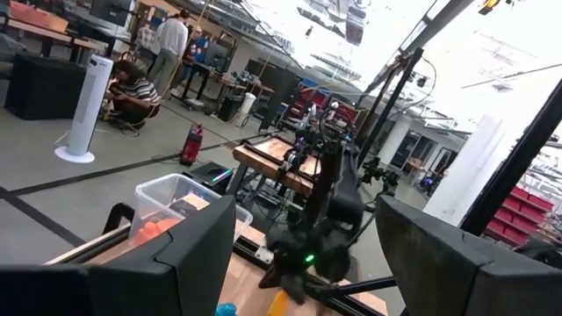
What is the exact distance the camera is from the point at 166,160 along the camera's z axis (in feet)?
10.709

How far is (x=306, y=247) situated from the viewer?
21.99 inches

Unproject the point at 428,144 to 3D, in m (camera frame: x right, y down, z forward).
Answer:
(2.607, -0.286, 5.047)

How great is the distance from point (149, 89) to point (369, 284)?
11.899 feet

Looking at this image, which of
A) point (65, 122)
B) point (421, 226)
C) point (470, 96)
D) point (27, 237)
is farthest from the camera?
point (470, 96)

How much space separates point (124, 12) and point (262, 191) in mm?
2820

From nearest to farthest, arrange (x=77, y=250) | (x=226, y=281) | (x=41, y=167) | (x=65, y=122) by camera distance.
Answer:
(x=77, y=250), (x=226, y=281), (x=41, y=167), (x=65, y=122)

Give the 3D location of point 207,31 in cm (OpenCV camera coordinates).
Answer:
(-143.4, -246.8, 539.7)

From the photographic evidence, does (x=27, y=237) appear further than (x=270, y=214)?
No

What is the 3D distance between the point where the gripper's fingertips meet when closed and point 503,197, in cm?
73.0

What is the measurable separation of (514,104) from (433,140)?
4.155 feet

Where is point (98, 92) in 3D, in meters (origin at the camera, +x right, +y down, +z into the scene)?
(-1.496, -0.551, 2.289)

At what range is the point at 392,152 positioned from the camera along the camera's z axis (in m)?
5.178

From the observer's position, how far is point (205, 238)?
73 mm

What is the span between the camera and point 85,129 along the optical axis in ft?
7.827

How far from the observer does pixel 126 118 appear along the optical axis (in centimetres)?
362.6

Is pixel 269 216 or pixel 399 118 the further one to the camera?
pixel 399 118

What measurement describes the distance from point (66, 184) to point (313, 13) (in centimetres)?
465.9

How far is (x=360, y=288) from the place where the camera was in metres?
0.761

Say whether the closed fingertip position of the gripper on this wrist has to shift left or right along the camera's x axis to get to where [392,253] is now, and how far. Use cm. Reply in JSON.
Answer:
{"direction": "right", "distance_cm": 2.6}

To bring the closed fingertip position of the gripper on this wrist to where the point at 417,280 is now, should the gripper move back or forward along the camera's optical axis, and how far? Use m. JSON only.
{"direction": "back", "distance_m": 0.030}

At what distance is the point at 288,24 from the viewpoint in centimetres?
529.9

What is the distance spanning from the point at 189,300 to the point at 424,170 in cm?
570.1

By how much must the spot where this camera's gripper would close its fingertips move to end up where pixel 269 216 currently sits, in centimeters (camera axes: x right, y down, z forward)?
(-14.2, 52.0, 263.5)

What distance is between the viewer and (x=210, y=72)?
551.8cm

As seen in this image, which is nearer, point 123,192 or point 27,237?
point 27,237

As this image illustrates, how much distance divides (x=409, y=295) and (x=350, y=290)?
2.520 ft
